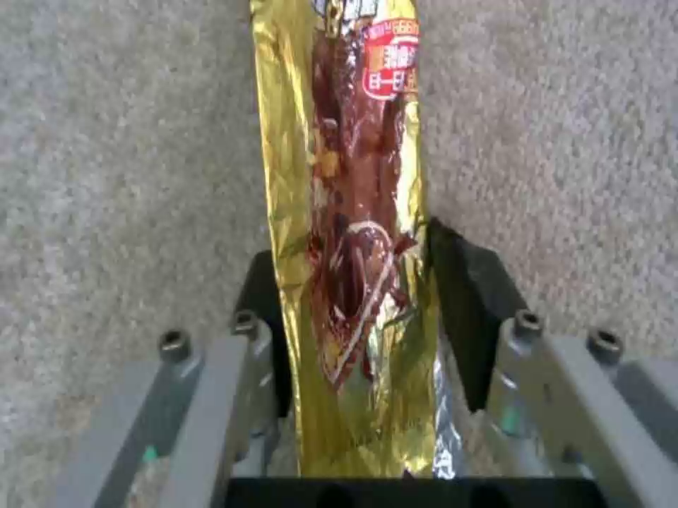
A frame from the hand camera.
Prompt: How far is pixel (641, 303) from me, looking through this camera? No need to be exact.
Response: The camera sees pixel (641, 303) at a depth of 11cm.

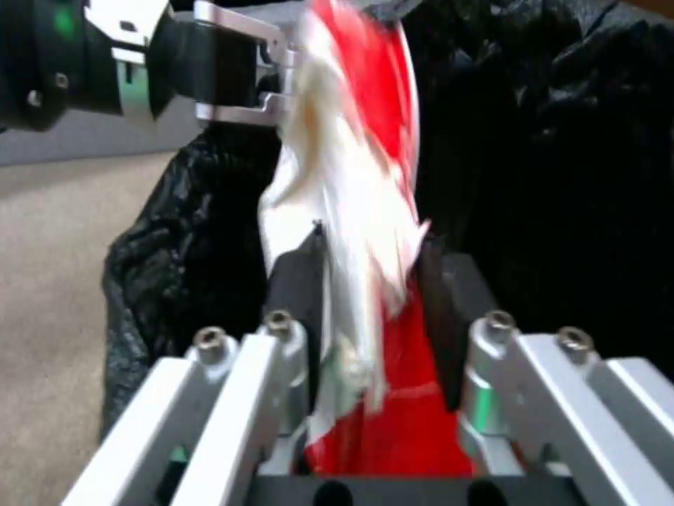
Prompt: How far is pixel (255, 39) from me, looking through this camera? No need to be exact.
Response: The camera sees pixel (255, 39) at a depth of 17cm.

